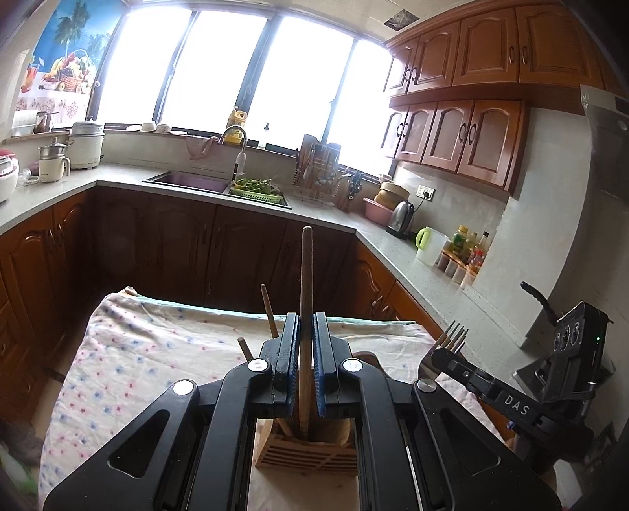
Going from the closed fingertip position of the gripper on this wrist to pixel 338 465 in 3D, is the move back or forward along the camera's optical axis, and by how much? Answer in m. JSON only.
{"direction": "forward", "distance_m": 0.071}

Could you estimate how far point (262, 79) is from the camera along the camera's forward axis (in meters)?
1.444

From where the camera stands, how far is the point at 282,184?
158.1 cm

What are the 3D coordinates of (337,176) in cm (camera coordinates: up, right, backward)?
(53.4, 22.7, -151.3)

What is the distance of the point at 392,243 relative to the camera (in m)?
1.208

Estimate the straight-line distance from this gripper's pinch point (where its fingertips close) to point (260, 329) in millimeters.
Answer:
353

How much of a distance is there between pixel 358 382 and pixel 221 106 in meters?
1.935

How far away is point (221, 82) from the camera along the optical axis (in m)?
1.396

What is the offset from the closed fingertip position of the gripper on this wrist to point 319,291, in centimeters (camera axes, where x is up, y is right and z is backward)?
(-15.4, 9.7, -125.6)

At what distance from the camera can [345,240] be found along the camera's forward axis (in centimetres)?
126.1

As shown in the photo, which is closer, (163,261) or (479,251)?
(479,251)

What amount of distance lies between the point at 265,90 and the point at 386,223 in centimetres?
131.6

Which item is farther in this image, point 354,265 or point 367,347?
point 354,265

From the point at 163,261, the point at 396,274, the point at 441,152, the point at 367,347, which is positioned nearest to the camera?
the point at 367,347

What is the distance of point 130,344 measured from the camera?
1.023ft

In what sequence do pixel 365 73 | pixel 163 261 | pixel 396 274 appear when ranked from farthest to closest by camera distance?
pixel 365 73, pixel 163 261, pixel 396 274

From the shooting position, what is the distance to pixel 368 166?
1.860 m

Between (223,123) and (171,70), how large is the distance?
2.218 ft

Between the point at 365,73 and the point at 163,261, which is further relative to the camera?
the point at 365,73

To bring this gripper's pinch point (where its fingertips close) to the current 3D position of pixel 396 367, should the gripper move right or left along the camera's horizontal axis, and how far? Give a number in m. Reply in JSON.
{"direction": "right", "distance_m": 0.201}

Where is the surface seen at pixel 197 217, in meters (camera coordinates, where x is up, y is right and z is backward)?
(0.198, -0.510, -1.088)

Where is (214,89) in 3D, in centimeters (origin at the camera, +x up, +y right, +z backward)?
(126.4, -66.0, -141.0)

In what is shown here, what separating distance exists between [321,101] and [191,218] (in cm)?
132.2

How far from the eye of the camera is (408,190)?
66.73 inches

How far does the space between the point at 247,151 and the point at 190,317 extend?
1.341 metres

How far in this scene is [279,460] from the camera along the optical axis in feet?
0.652

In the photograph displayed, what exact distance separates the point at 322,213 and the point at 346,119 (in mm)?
942
